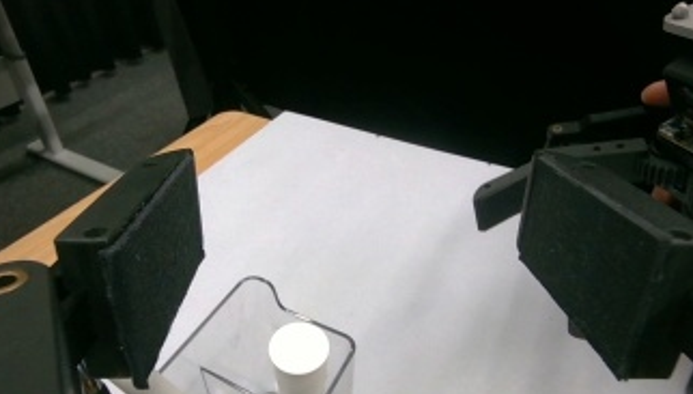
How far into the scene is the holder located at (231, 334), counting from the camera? roughly 0.226 m
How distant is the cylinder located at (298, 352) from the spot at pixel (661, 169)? roughly 0.188 m
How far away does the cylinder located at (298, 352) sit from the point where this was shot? roughly 0.205 m
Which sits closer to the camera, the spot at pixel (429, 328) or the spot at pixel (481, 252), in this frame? the spot at pixel (429, 328)
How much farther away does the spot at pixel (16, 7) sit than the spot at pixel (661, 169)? roughly 1.563 m
